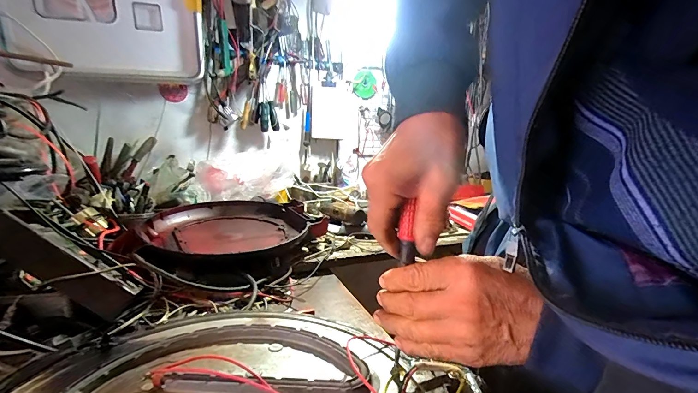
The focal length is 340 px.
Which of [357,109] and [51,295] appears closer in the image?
[51,295]

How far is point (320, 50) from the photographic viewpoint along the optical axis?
3.969 ft

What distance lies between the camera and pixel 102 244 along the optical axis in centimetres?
68.4

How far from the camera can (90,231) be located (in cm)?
72.1

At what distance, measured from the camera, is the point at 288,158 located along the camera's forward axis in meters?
1.26

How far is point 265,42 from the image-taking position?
1099mm

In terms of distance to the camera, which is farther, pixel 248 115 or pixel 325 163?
pixel 325 163

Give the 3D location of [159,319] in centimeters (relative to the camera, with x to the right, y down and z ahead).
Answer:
(-29.1, 18.9, 52.6)

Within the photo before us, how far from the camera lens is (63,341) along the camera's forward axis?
16.65 inches

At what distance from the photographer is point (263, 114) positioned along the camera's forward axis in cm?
114.4

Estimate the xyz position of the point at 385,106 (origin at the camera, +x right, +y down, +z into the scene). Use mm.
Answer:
(143, -355, 1355)

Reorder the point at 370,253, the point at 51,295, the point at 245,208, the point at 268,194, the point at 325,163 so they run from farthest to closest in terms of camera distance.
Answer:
the point at 325,163 → the point at 268,194 → the point at 245,208 → the point at 370,253 → the point at 51,295

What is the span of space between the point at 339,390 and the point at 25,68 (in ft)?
3.75

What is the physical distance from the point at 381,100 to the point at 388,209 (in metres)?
1.13

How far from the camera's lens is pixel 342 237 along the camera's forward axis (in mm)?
885

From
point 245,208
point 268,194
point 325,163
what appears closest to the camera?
point 245,208

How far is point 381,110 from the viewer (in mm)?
1348

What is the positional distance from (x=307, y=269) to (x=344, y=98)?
0.76 metres

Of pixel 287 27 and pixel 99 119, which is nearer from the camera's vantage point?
pixel 99 119

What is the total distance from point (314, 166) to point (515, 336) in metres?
1.07

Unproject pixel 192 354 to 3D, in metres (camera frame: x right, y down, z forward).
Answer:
(-0.150, 0.151, 0.328)

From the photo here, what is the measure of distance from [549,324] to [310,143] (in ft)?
3.52
